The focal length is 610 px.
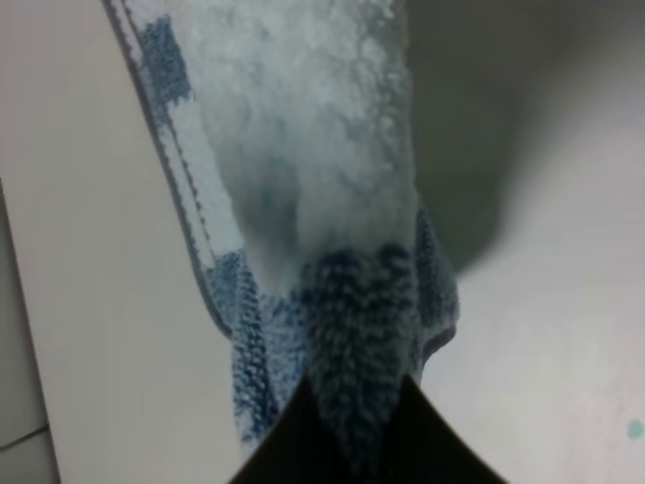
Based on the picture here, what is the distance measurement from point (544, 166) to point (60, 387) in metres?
0.369

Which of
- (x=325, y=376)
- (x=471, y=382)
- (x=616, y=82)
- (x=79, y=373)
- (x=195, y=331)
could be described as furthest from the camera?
(x=79, y=373)

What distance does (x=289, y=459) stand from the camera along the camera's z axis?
0.084 m

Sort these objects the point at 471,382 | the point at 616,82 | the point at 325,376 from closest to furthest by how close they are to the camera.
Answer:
the point at 325,376, the point at 616,82, the point at 471,382

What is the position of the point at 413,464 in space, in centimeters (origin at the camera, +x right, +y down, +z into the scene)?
(1.1, 2.9, 8.2)

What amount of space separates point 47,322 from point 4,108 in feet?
0.497

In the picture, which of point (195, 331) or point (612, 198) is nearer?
point (612, 198)

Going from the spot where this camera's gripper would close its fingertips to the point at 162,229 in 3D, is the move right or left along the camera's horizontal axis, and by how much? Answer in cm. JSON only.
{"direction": "left", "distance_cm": 10.4}

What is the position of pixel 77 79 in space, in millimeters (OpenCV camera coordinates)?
(-157, -103, 384)

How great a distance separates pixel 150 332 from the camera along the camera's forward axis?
1.298 feet

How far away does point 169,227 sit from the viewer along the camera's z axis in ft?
1.214

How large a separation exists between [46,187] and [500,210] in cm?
30.3

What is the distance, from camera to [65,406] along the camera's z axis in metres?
0.452

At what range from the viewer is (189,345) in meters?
0.381

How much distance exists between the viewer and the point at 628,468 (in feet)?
0.898

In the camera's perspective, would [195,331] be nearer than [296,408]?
No

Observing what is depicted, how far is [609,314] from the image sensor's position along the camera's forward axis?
0.264 m

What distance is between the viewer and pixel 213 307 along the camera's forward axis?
36.2 cm

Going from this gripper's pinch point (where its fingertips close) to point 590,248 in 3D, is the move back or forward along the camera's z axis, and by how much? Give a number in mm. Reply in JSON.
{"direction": "forward", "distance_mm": 138}

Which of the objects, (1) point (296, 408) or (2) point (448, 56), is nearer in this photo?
(1) point (296, 408)

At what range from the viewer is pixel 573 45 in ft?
0.827

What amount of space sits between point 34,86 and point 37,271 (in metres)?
0.128

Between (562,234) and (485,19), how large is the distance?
0.098 m

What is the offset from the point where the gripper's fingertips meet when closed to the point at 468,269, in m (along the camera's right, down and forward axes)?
(0.062, -0.019, 0.164)

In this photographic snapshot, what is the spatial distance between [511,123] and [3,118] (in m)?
0.343

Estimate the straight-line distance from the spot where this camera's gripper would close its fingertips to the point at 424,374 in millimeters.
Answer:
194

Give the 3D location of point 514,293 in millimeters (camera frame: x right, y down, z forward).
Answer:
(85, 22, 280)
